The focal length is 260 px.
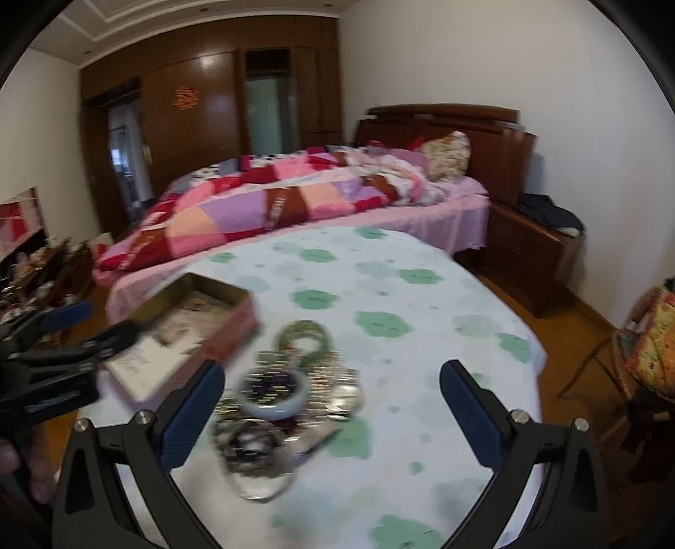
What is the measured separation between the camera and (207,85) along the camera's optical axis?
2.165 metres

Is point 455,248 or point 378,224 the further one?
point 455,248

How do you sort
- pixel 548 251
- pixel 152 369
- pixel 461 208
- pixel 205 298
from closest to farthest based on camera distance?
pixel 152 369 → pixel 205 298 → pixel 548 251 → pixel 461 208

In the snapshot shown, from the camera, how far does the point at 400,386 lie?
0.239 metres

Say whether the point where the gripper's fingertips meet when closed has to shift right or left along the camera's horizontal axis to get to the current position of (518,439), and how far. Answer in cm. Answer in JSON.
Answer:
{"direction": "right", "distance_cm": 5.4}

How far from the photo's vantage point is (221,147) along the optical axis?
270.2 cm

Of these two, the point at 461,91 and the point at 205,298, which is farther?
the point at 461,91

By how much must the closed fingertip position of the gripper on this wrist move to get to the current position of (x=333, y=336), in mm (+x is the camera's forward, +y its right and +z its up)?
(177, 4, -21)

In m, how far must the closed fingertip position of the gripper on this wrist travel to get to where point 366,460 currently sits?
0.119

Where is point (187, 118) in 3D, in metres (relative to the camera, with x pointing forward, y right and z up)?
(2.287, -1.736, 2.064)

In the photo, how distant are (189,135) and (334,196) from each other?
265.7 cm

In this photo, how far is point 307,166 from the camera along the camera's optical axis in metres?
1.274

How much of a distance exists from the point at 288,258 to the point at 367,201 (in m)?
0.765

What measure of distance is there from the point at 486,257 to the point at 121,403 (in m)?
1.683

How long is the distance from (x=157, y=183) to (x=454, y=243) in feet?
10.893

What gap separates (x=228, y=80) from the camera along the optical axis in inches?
88.15

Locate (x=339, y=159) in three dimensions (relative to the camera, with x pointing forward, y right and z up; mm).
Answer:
(1445, 62, 783)

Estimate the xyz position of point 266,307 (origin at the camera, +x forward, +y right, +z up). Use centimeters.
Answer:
(36.2, -9.0, -2.7)

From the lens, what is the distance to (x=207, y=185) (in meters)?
1.087

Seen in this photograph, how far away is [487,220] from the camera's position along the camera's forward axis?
1264mm

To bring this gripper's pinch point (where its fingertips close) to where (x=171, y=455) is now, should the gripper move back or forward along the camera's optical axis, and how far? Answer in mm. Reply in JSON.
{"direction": "back", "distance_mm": 70}

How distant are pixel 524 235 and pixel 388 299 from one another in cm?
120.7

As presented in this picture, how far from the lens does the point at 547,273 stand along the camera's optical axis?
0.953m

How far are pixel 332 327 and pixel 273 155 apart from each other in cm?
225.4

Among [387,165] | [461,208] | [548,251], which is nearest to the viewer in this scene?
[548,251]

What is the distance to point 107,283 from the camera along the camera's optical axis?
2.478ft
